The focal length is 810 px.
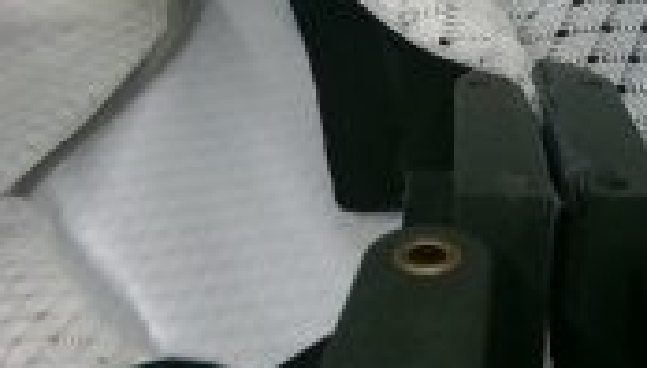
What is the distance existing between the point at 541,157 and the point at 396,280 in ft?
0.08

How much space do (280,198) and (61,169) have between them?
0.07 meters

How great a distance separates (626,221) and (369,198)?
0.15 meters

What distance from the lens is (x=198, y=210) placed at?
0.774 feet

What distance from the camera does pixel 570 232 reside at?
0.261ft

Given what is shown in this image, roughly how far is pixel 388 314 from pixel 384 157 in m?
0.15

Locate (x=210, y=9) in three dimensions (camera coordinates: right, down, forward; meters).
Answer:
(-0.036, -0.057, 0.266)

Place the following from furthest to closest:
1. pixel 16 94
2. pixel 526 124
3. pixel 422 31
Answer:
pixel 16 94 > pixel 422 31 > pixel 526 124

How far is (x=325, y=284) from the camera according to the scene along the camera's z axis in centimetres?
21.7

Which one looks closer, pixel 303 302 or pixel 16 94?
pixel 303 302

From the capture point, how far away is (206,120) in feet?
0.81

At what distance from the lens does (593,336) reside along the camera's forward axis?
8.0 centimetres

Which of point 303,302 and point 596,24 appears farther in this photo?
point 303,302

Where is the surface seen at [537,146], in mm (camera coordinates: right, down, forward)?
(23, -4, 86)

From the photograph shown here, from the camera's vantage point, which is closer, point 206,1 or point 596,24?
point 596,24

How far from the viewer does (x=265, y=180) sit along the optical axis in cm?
23.5

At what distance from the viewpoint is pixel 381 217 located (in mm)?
221

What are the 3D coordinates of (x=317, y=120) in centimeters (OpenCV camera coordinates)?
(-0.1, -1.9, 24.0)

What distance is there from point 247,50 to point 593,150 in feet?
0.61

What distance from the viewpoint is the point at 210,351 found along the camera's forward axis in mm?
215

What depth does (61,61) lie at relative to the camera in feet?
0.87

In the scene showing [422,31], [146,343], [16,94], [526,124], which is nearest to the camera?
[526,124]
